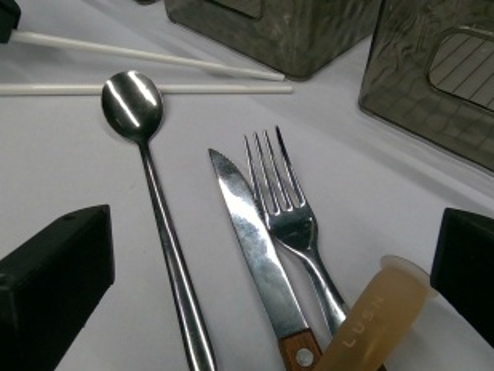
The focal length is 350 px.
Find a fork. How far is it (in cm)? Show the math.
Pixel: (290, 219)
Endpoints: (277, 240), (315, 224)
Span in the image = sqrt((315 - 277)^2 + (240 - 224)^2) = 41 px
Real span: about 1.9 cm
Distance = focal length * real span / span in the image = 350 * 1.9 / 41 = 16.2 cm
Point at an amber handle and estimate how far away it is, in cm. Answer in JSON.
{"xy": [299, 347], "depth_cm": 12.2}
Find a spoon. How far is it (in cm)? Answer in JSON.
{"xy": [131, 96], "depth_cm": 20.9}
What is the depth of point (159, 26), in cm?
29.3
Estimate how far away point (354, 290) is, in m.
0.141
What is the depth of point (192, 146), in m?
0.199
